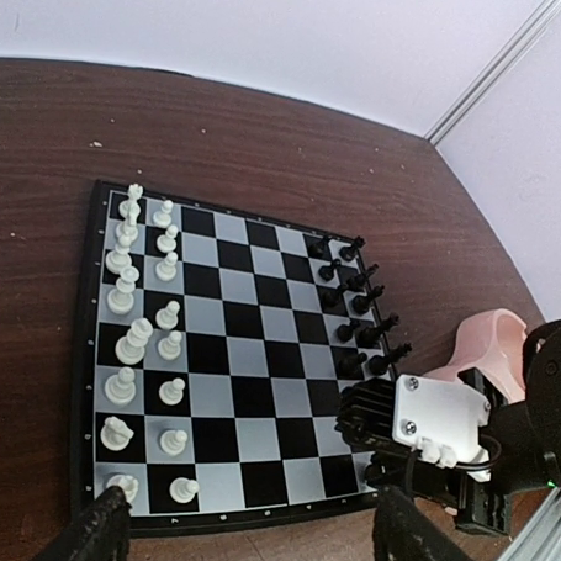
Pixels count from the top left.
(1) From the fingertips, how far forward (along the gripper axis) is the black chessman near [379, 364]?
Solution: ~23.3 cm
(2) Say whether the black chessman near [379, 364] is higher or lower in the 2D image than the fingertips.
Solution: higher
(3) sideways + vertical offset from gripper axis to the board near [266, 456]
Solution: right by 0.9 cm; down by 12.7 cm
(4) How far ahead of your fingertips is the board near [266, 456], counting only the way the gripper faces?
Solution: ~13.9 cm
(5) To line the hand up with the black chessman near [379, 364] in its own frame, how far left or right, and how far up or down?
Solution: right by 11.0 cm; down by 11.3 cm
